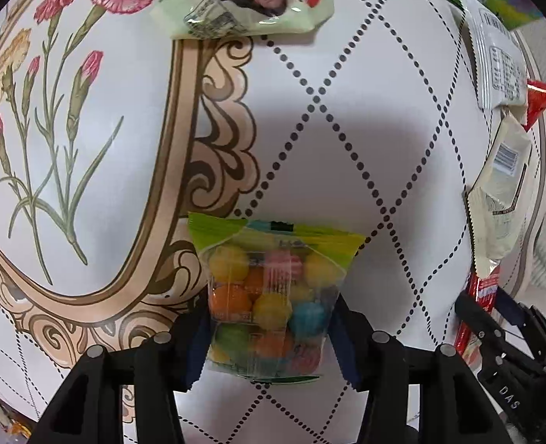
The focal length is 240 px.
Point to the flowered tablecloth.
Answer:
[346,138]

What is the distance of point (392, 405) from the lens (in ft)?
0.126

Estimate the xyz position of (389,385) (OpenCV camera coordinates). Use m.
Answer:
(0.029, 0.041, 0.045)

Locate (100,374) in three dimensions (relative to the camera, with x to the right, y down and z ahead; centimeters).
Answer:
(-5.1, 4.5, 4.6)

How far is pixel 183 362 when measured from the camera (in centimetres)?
6.0

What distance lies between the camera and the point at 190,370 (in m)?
0.061

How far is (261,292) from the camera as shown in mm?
87

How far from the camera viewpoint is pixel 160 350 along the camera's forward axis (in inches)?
2.36

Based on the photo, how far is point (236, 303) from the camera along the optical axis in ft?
0.286

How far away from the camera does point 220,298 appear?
8.8cm

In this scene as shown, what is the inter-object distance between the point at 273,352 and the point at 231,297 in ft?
0.097

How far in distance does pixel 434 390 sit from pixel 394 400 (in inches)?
0.75

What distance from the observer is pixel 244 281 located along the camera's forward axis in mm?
87

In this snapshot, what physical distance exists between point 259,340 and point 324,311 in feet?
0.092

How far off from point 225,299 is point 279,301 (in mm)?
21
